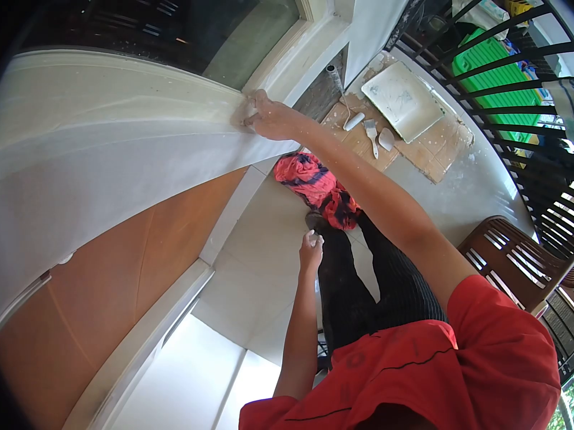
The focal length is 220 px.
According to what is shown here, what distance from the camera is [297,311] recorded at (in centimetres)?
44.6

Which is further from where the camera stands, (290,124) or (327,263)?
(327,263)

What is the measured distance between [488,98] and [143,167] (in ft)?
4.50

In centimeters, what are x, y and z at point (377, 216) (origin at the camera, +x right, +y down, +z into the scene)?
(12.8, 0.1, 29.6)

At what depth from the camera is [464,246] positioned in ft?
3.31

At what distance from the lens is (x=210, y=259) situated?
1393 mm

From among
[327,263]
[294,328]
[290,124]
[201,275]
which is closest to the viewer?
[290,124]

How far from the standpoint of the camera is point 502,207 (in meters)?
0.91

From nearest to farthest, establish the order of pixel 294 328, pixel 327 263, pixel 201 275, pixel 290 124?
pixel 290 124 < pixel 294 328 < pixel 327 263 < pixel 201 275

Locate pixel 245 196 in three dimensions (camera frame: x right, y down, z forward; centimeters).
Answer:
(-22.7, -10.0, 118.5)

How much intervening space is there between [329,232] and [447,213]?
699mm

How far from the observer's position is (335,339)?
0.49 metres

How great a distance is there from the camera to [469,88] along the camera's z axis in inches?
26.90

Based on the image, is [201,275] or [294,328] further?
[201,275]

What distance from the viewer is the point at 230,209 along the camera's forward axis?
1.22 m

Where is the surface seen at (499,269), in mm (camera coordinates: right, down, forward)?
(1014, 249, 664)

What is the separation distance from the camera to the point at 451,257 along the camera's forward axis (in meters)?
0.20

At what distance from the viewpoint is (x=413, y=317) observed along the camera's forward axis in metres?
0.41

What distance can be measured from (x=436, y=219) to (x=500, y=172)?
0.60 metres

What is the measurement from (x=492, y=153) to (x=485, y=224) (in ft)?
1.46

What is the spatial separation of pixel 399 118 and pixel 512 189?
0.92 metres

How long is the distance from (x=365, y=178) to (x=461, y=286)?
0.595ft
